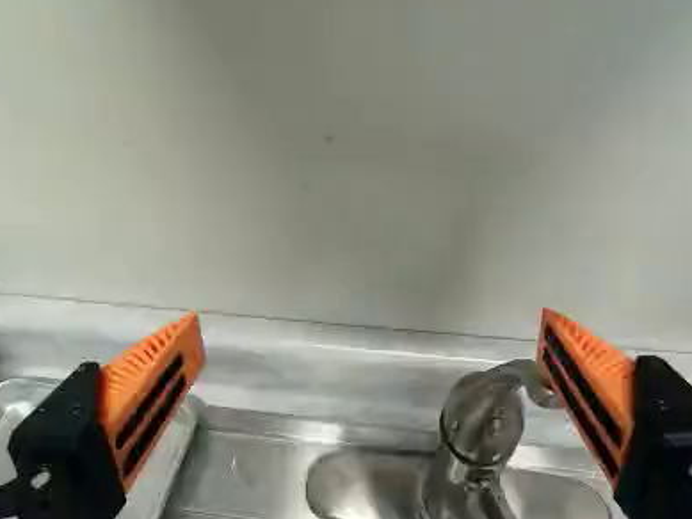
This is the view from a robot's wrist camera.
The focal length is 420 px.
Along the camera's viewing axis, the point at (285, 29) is 20.2 cm out.
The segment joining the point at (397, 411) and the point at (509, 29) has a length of 36.6 cm.
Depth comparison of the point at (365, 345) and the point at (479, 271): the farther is the point at (365, 345).
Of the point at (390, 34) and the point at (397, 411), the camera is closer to the point at (390, 34).
